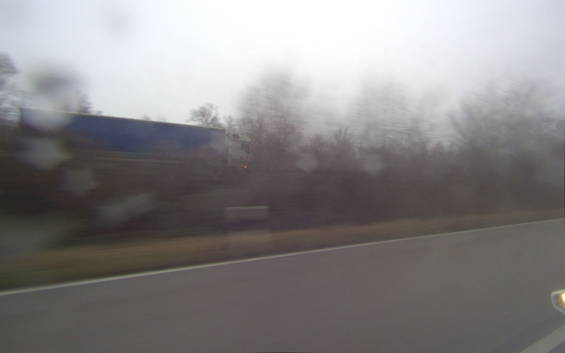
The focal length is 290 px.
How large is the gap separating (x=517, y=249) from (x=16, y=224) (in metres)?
12.5

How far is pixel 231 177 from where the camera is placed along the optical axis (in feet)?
42.1

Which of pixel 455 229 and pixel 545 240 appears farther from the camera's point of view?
pixel 455 229

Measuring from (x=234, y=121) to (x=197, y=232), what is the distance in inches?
367

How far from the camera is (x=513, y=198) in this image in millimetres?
20327

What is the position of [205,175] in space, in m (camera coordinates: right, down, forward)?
(-3.15, -0.11, 11.58)

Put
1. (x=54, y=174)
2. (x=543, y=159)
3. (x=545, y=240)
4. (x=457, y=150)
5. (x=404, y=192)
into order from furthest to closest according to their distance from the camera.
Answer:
1. (x=543, y=159)
2. (x=457, y=150)
3. (x=404, y=192)
4. (x=54, y=174)
5. (x=545, y=240)

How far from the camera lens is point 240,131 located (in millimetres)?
15588

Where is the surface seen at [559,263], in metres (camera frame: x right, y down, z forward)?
(5.11, 1.52, 5.39)

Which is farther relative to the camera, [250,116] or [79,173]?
[250,116]

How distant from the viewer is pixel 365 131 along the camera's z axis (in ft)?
45.8

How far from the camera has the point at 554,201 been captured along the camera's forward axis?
77.2ft

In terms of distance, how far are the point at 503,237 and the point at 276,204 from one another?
23.4ft

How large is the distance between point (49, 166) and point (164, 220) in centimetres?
340

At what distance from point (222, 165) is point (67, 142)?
569 centimetres

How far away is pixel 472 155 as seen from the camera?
2027 centimetres

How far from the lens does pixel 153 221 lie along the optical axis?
9.13 meters

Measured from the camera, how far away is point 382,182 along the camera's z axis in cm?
1486

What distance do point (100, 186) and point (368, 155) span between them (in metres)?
11.3

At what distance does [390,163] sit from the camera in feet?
49.3

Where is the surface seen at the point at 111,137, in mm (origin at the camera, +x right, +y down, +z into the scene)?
(-12533, -2852, 21016)

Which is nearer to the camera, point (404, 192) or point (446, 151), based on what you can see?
point (404, 192)

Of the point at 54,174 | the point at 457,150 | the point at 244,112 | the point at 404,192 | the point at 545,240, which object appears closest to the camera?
the point at 545,240
